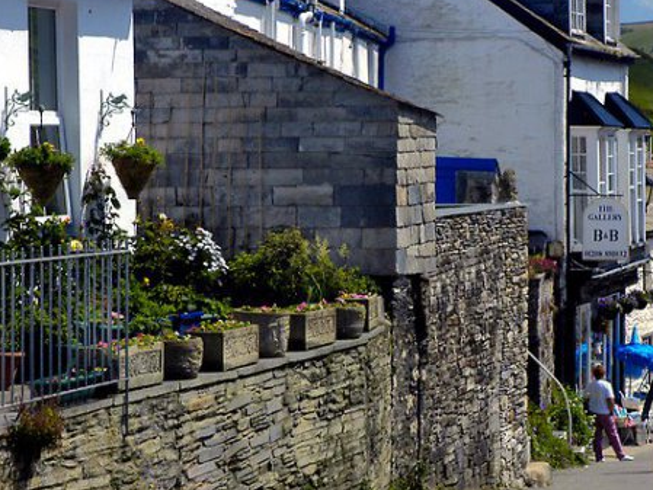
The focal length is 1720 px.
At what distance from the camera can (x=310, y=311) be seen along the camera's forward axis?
52.7ft

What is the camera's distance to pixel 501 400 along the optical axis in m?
23.0

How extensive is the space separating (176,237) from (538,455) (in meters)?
10.1

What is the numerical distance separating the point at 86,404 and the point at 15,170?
11.9ft

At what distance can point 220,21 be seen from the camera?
19.1 meters

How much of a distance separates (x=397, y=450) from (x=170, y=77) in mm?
4801

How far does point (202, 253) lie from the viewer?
1764cm

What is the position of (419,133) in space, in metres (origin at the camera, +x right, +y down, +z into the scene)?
(1.04, -1.25, 19.20)

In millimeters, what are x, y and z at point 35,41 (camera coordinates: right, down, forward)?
(-2645, -1854, 15754)

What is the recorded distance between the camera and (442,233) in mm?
20100

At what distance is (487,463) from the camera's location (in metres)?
22.3

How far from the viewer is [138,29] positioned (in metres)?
19.1

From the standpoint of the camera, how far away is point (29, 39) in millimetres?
15693

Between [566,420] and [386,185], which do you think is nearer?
[386,185]

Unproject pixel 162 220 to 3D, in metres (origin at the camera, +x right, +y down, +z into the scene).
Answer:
(-1.70, -0.26, 17.92)

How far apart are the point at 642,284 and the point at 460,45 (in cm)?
895

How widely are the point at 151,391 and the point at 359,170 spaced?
6221 mm

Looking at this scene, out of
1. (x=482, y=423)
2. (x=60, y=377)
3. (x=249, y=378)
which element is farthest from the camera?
(x=482, y=423)

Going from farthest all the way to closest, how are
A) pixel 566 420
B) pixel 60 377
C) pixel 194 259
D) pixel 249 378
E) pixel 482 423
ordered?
pixel 566 420 → pixel 482 423 → pixel 194 259 → pixel 249 378 → pixel 60 377

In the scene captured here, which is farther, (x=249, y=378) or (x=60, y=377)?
(x=249, y=378)

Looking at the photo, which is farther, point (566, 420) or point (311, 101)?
point (566, 420)

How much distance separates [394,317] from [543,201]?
1154 centimetres

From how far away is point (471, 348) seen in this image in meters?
21.6
